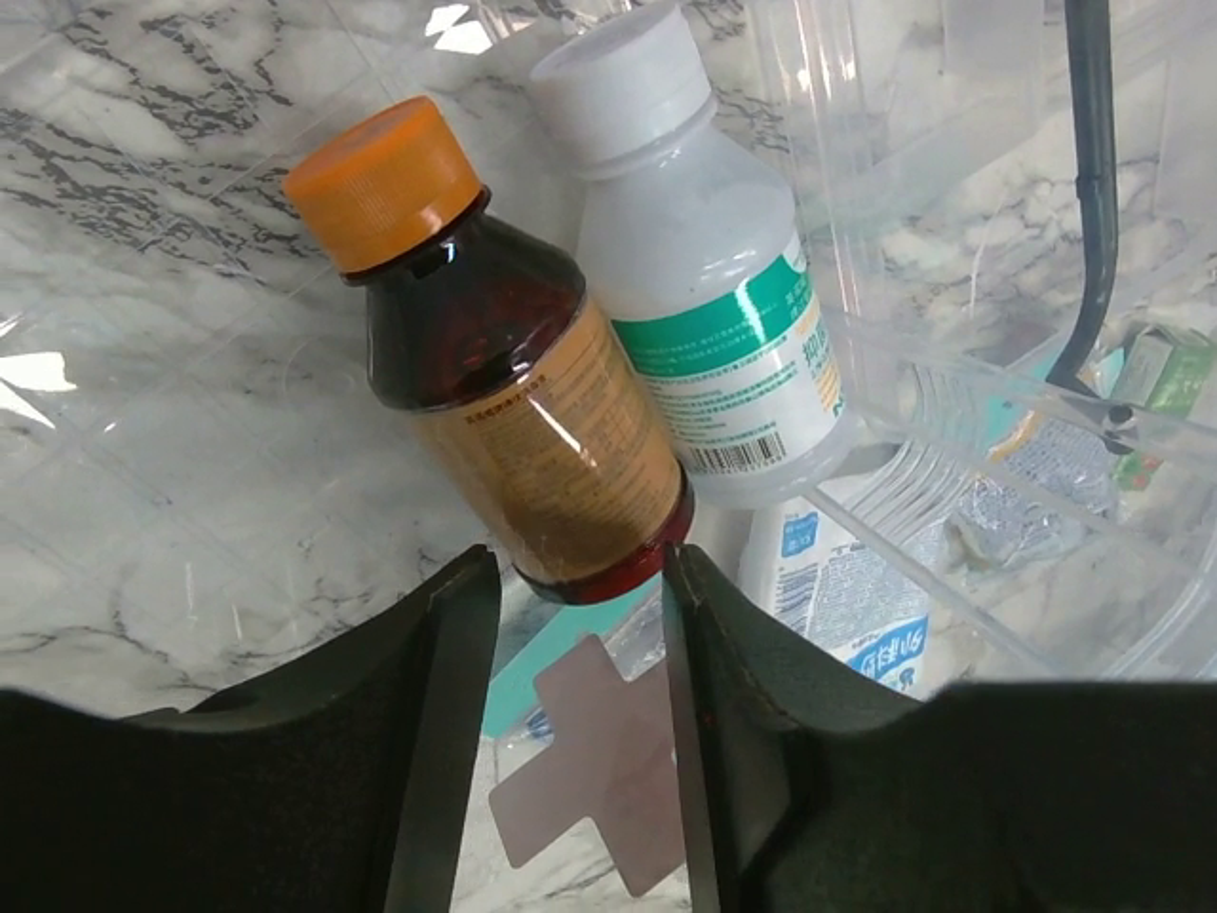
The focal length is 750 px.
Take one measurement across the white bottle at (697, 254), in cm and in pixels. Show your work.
True span ~ 10.1 cm
Edges: (581, 36), (818, 481)
Span in the image = sqrt((818 - 581)**2 + (481 - 36)**2) = 504 px
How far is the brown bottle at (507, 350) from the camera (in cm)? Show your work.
True span ~ 3.9 cm
Edges: (398, 408), (592, 305)
Span in the image = sqrt((592 - 398)**2 + (408 - 305)**2) = 220 px
Distance = focal length * true span / span in the image = 750 * 3.9 / 220 = 13.3 cm
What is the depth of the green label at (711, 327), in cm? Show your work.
True span ~ 3.8 cm
Edges: (631, 359), (810, 289)
Span in the image = sqrt((810 - 631)**2 + (359 - 289)**2) = 192 px
Distance = focal length * true span / span in the image = 750 * 3.8 / 192 = 14.8 cm
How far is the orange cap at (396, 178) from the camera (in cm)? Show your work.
True span ~ 2.6 cm
Edges: (313, 229), (456, 143)
Span in the image = sqrt((456 - 313)**2 + (229 - 143)**2) = 167 px
Distance = focal length * true span / span in the image = 750 * 2.6 / 167 = 11.7 cm
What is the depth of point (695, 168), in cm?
12.9
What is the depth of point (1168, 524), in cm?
36.5
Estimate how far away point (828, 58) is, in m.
0.176
